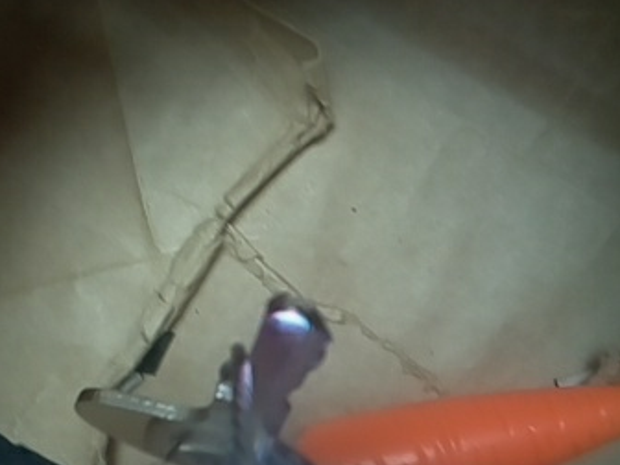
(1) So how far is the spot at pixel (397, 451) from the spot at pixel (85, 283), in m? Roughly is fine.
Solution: 0.09 m
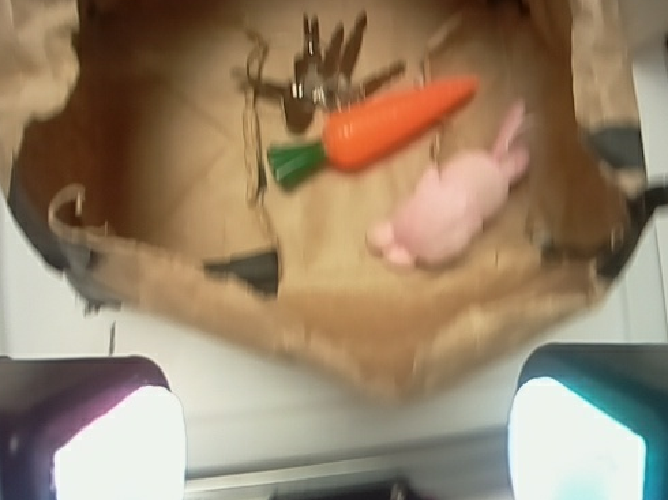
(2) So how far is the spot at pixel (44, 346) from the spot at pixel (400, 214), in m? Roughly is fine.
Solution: 0.20 m
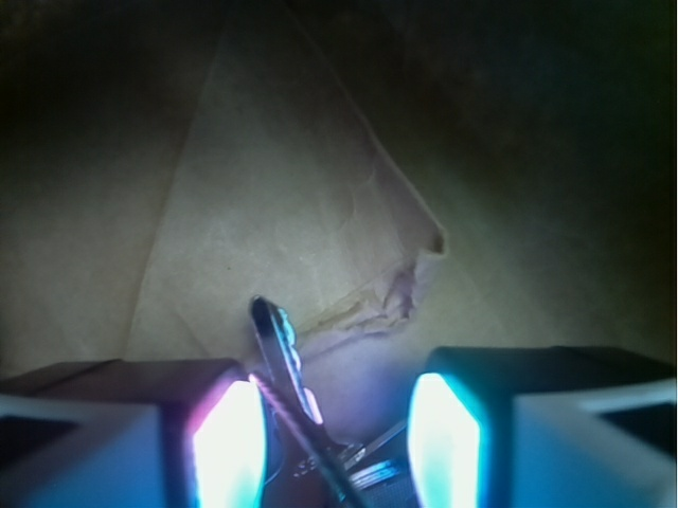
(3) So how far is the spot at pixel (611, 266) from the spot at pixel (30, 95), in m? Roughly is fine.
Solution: 0.13 m
